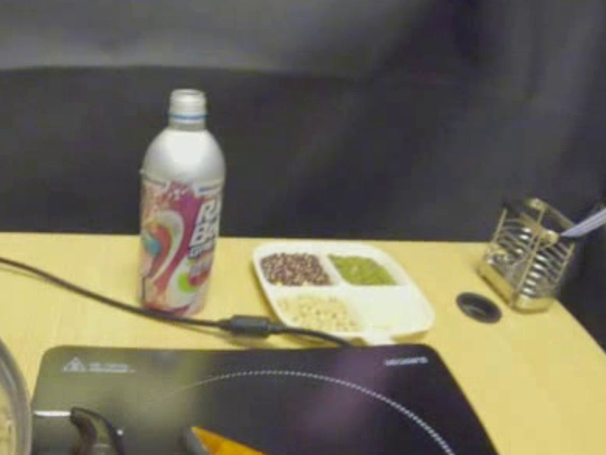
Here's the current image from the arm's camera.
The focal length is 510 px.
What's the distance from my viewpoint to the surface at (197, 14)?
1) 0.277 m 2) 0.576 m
2)
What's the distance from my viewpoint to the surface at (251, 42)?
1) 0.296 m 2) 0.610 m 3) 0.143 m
2)
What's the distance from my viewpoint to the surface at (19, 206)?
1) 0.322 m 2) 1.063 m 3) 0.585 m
3)
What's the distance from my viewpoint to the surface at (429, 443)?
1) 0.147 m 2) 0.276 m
2)
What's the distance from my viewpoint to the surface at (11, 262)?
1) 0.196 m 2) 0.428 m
2)
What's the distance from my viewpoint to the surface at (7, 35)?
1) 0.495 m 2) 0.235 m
1)
